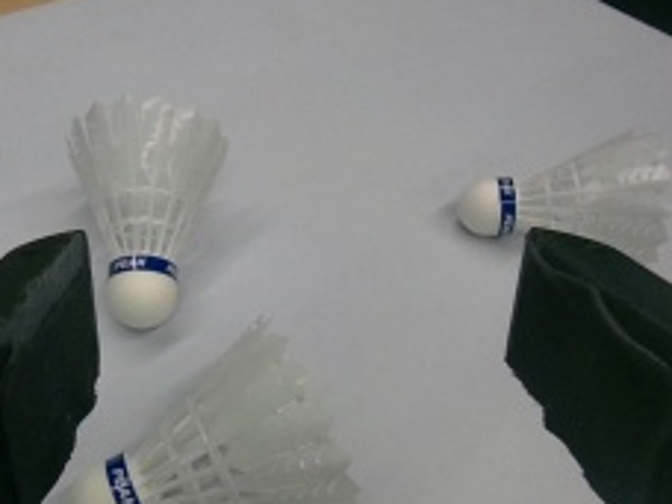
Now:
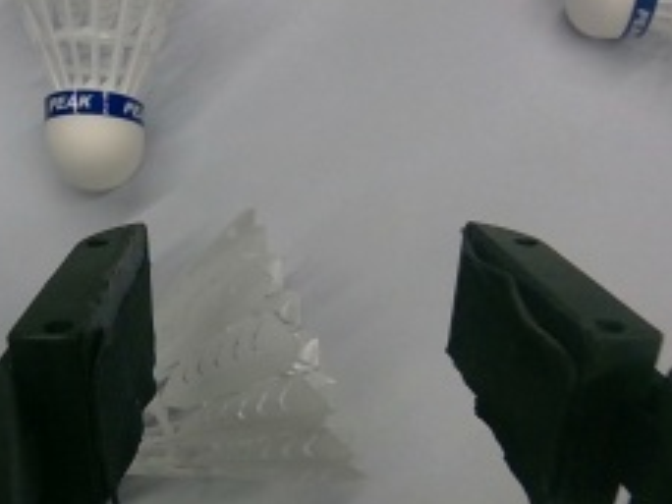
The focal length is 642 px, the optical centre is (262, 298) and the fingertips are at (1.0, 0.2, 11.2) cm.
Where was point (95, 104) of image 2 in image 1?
[148, 264]
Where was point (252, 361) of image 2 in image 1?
[270, 424]
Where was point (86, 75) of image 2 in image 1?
[142, 246]
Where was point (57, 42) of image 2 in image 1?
[124, 226]
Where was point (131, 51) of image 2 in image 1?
[172, 232]
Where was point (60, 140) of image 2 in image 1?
[119, 289]
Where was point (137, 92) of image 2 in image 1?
[175, 259]
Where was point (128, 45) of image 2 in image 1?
[170, 229]
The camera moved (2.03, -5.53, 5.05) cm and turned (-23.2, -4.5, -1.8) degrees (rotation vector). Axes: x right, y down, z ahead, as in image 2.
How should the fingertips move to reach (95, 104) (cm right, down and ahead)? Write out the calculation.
Match in image 1: (148, 264)
Lens distortion: small
With the camera's turn undone = (148, 264) rotated by (23.2, 4.5, 1.8) degrees = (196, -20)
Shift in y = -20 − 104 = -124 px
Pixels from centre = -20 − 298 = -318 px
Depth = (focal length × move down − pixels from centre × move ahead) / shift = (642 × (-5.53) − (-318) × 5.05) / (-124) = (-3550.26 − (-1605.9)) / (-124) = -1944.36 / (-124) = 15.7 cm
Right of the camera = (x − centre x) × depth / focal length = (95 − 262) × 15.7 / 642 = -4.1 cm
Down from the camera = (y − centre y) × depth / focal length = (104 − 298) × 15.7 / 642 = -4.7 cm
Offset = (right, down, depth) − fingertips = (-4.1, -4.7, 15.7) − (1.0, 0.2, 11.2) = (-5.1, -4.9, 4.5) cm
Between the fingers? no
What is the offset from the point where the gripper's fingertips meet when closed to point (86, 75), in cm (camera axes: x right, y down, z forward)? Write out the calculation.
Match in image 1: (142, 246)
Lens distortion: small
With the camera's turn undone = (142, 246) rotated by (23.2, 4.5, 1.8) degrees = (189, -42)
Shift in y = -42 − 75 = -117 px
Pixels from centre = -42 − 298 = -340 px
Depth = (focal length × move down − pixels from centre × move ahead) / shift = (642 × (-5.53) − (-340) × 5.05) / (-117) = (-3550.26 − (-1717)) / (-117) = -1833.26 / (-117) = 15.7 cm
Right of the camera = (x − centre x) × depth / focal length = (86 − 262) × 15.7 / 642 = -4.3 cm
Down from the camera = (y − centre y) × depth / focal length = (75 − 298) × 15.7 / 642 = -5.5 cm
Offset = (right, down, depth) − fingertips = (-4.3, -5.5, 15.7) − (1.0, 0.2, 11.2) = (-5.3, -5.7, 4.5) cm
Between the fingers? no
